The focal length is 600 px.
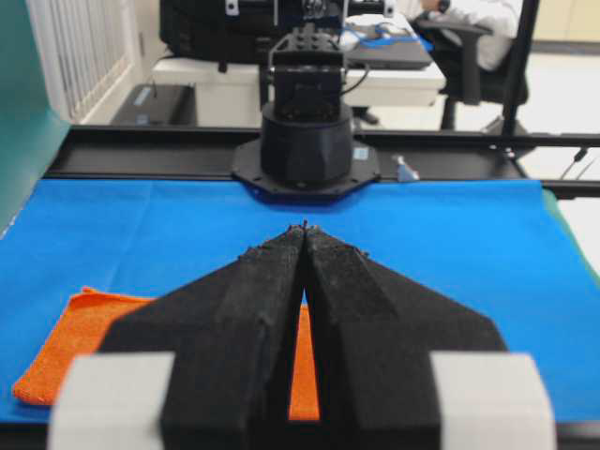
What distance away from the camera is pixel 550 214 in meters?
0.754

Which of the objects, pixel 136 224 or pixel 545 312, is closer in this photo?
pixel 545 312

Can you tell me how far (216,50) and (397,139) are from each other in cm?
75.7

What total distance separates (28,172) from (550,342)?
2.213 ft

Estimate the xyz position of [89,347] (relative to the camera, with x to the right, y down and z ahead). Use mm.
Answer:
(-183, 116, 546)

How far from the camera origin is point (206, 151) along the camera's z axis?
93.0cm

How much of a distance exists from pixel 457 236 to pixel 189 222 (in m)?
0.325

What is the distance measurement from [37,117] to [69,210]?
0.650 ft

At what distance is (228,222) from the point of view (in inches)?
29.07

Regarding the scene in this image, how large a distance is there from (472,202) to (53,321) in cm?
52.2

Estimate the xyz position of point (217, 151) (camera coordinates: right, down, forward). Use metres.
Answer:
(-0.113, -0.109, 0.931)

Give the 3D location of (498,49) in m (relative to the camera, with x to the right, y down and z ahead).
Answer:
(0.751, -0.619, 2.139)

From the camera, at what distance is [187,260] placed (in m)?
0.669

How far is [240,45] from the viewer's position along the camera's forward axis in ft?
4.965

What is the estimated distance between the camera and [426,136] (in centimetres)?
94.8

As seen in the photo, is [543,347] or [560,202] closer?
[543,347]

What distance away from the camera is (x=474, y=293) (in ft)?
2.025

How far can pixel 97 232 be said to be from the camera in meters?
0.718

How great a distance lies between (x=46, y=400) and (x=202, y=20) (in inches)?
47.44

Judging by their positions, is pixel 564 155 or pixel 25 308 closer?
pixel 25 308

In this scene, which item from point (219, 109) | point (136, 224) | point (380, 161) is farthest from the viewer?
point (219, 109)

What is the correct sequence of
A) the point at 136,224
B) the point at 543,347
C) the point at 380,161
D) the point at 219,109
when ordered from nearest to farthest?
the point at 543,347 → the point at 136,224 → the point at 380,161 → the point at 219,109

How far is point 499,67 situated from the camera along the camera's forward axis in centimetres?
217.9
